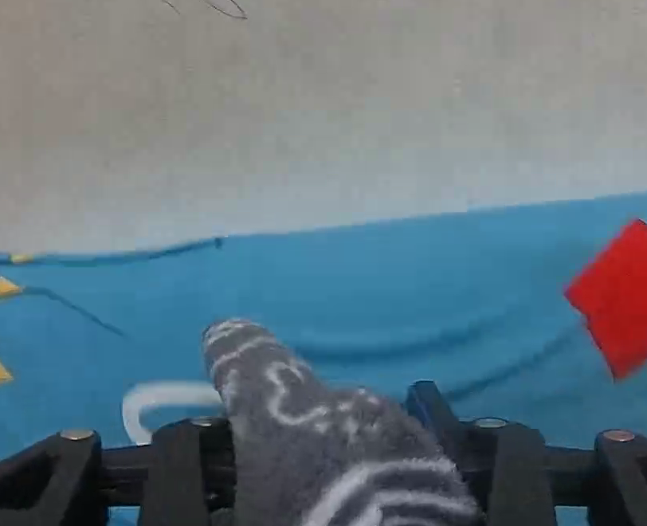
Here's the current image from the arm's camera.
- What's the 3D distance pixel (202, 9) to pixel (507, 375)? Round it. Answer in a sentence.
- Measured in 3D, the distance from pixel (202, 9) to pixel (507, 375) is 8 inches.
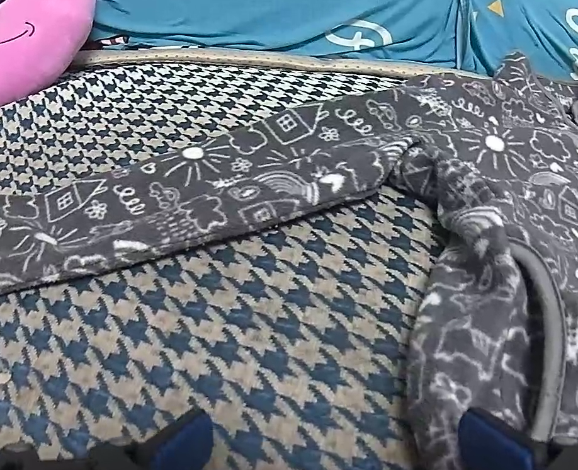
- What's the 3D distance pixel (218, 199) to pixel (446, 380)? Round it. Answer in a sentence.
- Measured in 3D, the distance from pixel (218, 199) to pixel (446, 380) is 7 inches.
